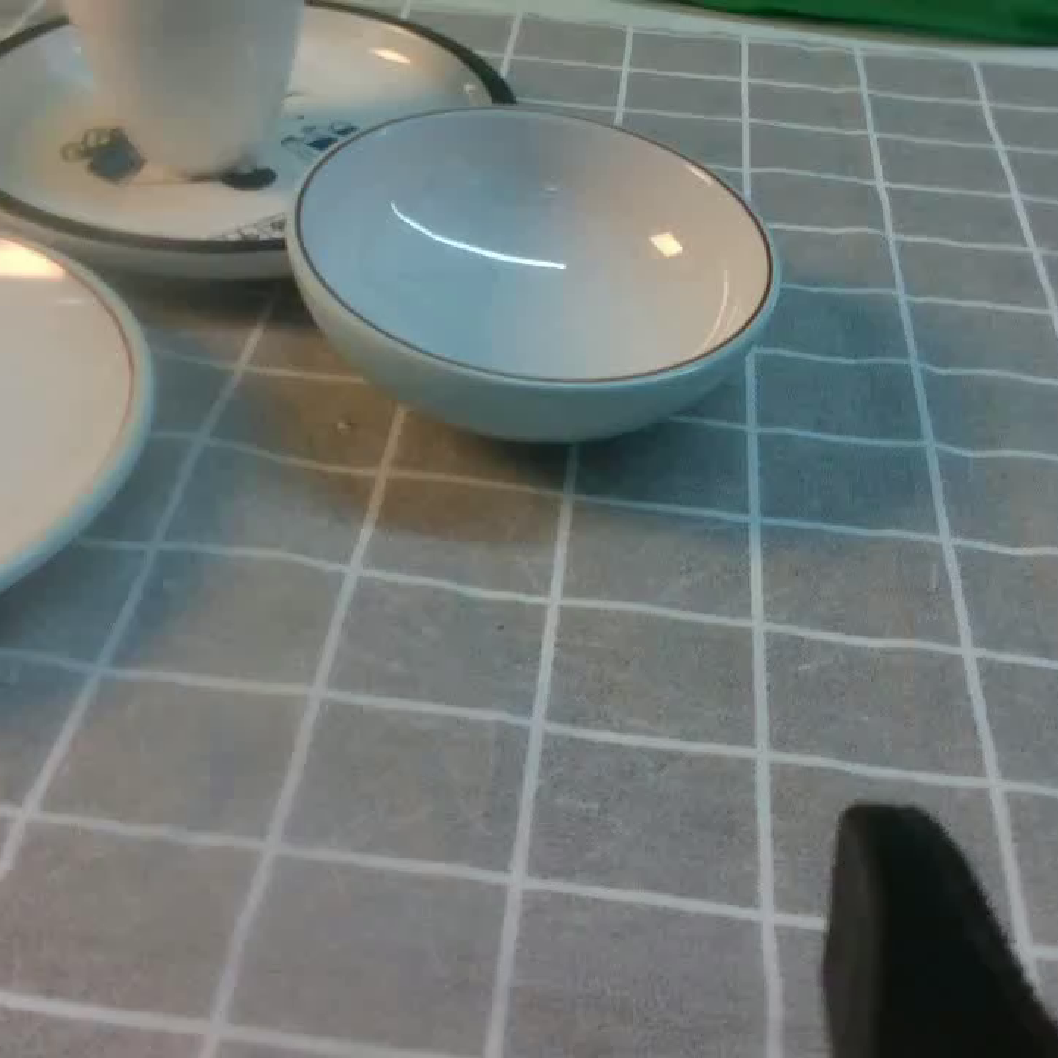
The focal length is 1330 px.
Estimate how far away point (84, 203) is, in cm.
42.6
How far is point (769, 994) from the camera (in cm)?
24.4
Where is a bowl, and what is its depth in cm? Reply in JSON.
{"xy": [531, 265], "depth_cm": 39.2}
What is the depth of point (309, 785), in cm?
27.1
